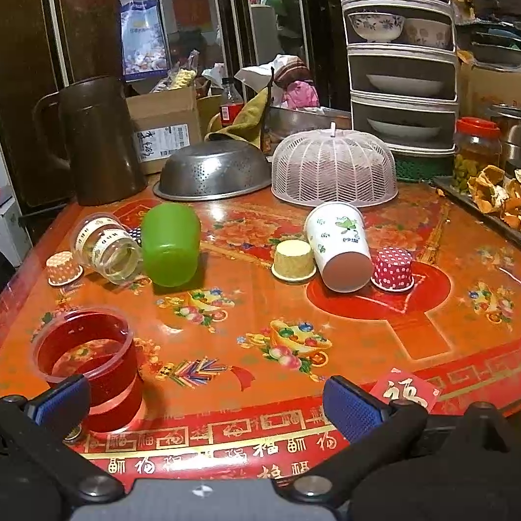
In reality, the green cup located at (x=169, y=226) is 6.2 cm wide.
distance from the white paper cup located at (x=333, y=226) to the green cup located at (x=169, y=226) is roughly 17.3 cm
